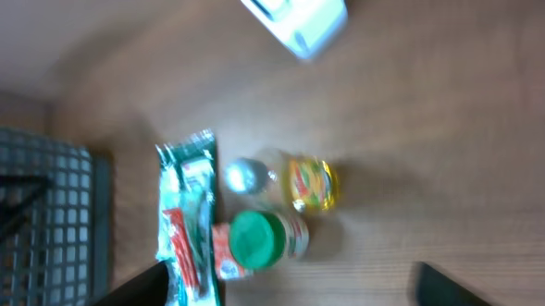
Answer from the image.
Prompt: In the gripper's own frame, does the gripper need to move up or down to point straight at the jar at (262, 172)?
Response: Down

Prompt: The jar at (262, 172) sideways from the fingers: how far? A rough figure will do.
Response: Left 3 cm

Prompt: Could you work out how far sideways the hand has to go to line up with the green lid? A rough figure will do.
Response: Left 4 cm

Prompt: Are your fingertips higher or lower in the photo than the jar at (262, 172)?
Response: Lower

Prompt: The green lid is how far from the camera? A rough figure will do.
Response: ~33 cm

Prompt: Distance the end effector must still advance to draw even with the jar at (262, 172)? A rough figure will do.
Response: ~16 cm

